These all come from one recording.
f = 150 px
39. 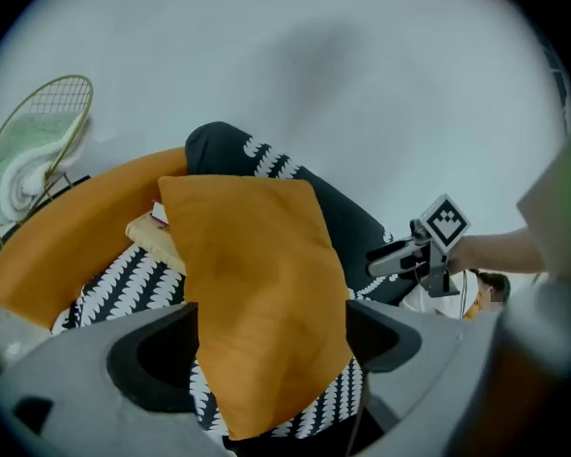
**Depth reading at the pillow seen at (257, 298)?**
200 millimetres

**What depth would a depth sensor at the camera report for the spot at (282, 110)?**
384 millimetres

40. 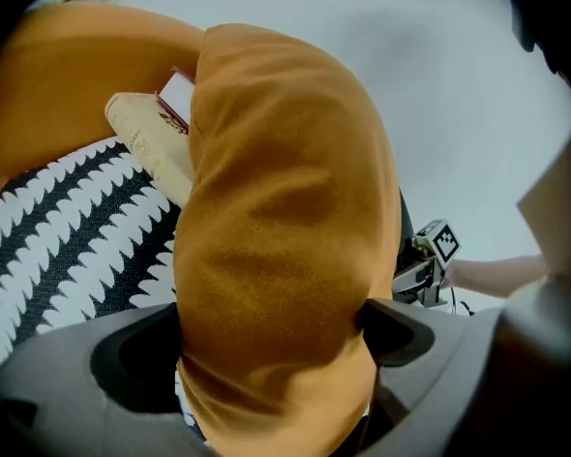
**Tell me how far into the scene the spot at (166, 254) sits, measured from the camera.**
136 millimetres

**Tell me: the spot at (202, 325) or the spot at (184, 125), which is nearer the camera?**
the spot at (202, 325)

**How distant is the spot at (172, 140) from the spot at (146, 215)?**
100 millimetres

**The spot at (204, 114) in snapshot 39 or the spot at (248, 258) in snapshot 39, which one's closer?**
the spot at (248, 258) in snapshot 39

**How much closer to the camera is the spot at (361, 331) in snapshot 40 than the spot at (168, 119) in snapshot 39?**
295 millimetres

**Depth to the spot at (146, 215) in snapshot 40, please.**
131 millimetres

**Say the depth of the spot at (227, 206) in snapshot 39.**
237 millimetres

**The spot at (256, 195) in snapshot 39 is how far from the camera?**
280 millimetres

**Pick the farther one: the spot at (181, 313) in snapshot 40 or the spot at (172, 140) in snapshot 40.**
the spot at (172, 140) in snapshot 40

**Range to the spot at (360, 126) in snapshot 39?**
382 millimetres

